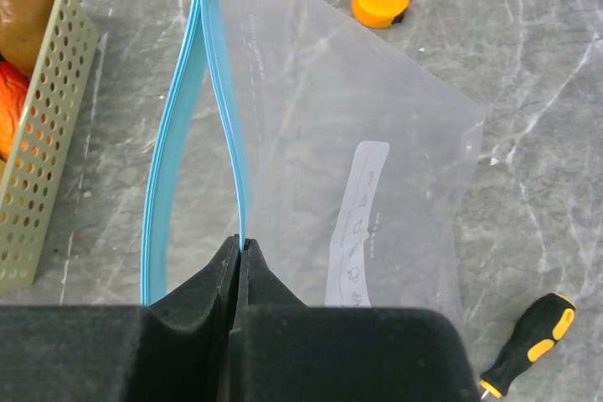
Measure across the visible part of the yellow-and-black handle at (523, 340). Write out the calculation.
Physical size ~ 2.9 cm
Edge pixels: (513, 330), (539, 356)
Size in pixels = sqrt((539 - 513)**2 + (356 - 330)**2) = 37 px
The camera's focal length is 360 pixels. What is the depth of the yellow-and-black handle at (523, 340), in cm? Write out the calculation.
Depth = focal length * physical size / size in pixels = 360 * 2.9 / 37 = 28.2 cm
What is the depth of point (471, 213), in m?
0.34
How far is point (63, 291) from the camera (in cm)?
33.7
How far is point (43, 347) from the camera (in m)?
0.03
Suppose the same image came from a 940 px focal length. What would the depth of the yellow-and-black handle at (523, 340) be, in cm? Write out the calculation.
Depth = focal length * physical size / size in pixels = 940 * 2.9 / 37 = 73.7 cm
